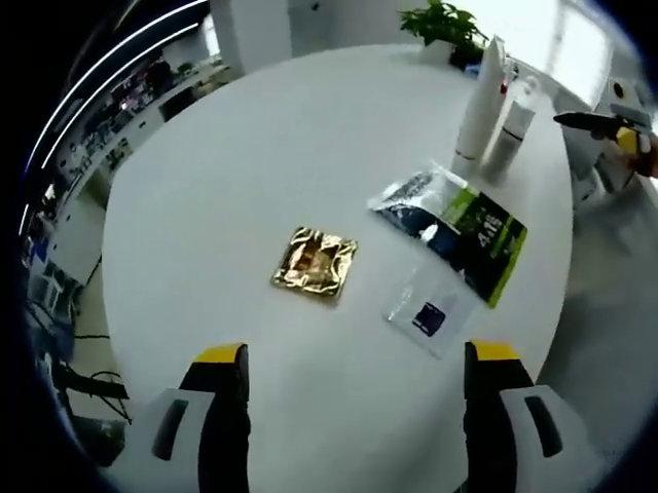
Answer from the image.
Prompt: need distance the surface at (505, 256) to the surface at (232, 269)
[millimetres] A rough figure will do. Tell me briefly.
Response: I'd say 276 millimetres.

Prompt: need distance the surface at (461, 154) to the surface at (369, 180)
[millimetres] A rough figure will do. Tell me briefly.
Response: I'd say 115 millimetres.

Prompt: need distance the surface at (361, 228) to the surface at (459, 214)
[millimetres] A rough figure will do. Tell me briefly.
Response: I'd say 105 millimetres.

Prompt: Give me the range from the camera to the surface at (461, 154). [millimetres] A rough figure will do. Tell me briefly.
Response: Roughly 212 millimetres.

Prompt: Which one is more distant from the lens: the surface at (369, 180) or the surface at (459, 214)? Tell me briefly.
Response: The more distant is the surface at (369, 180).

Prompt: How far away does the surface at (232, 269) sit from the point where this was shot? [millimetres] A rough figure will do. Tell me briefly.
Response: It's 193 millimetres away.

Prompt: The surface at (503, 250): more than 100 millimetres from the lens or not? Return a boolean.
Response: true

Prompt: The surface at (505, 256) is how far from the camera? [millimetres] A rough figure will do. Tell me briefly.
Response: I'd estimate 183 millimetres.

